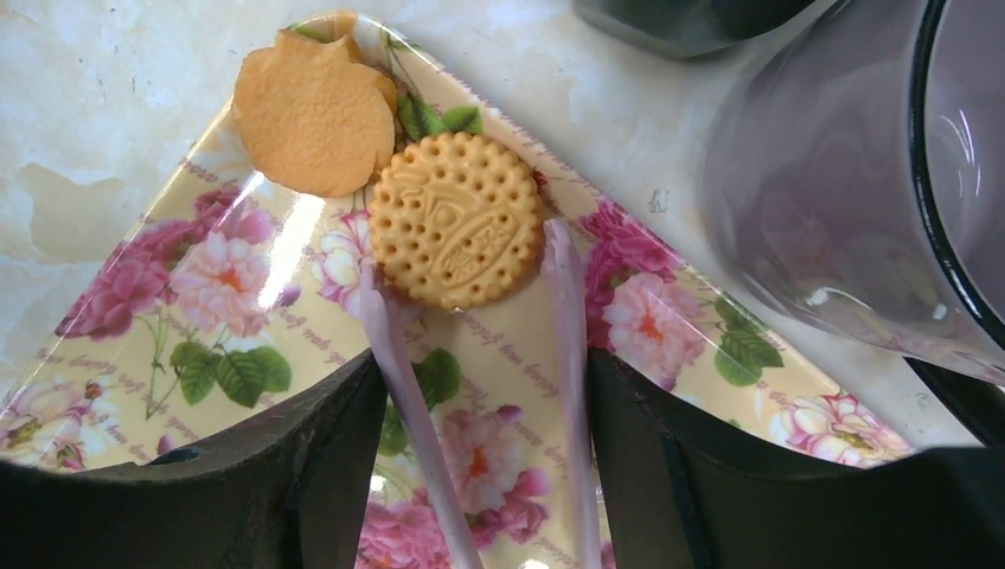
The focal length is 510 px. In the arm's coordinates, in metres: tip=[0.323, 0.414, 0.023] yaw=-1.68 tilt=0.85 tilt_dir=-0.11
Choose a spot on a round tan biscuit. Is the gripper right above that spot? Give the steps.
Round tan biscuit: at (455, 206)
Spot straight below the gripper: (489, 356)
Error right in the image: about -0.009 m
Error up in the image: about 0.042 m
Image right, in the arm's axes = (cos(yaw), sin(yaw)) = (cos(-1.68), sin(-1.68)) = (-0.109, -0.994)
Image up, in the arm's axes = (-sin(yaw), cos(yaw)) = (0.994, -0.109)
Move = error right * image right + error up * image up = -0.009 * (-0.109, -0.994) + 0.042 * (0.994, -0.109) = (0.043, 0.004) m
Target = tip + move = (0.323, 0.414) + (0.043, 0.004) = (0.366, 0.418) m
Distance to move = sqrt(0.043^2 + 0.004^2) = 0.043 m
Lined up (within 0.02 m)? 0.043 >= 0.02, so no
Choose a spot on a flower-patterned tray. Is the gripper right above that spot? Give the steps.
Flower-patterned tray: at (207, 326)
Spot straight below the gripper: (489, 356)
Error right in the image: about -0.084 m
Error up in the image: about 0.009 m
Image right, in the arm's axes = (cos(yaw), sin(yaw)) = (cos(-1.68), sin(-1.68)) = (-0.109, -0.994)
Image up, in the arm's axes = (-sin(yaw), cos(yaw)) = (0.994, -0.109)
Move = error right * image right + error up * image up = -0.084 * (-0.109, -0.994) + 0.009 * (0.994, -0.109) = (0.018, 0.083) m
Target = tip + move = (0.323, 0.414) + (0.018, 0.083) = (0.341, 0.497) m
Distance to move = sqrt(0.018^2 + 0.083^2) = 0.085 m
Lined up (within 0.02 m)? 0.085 >= 0.02, so no
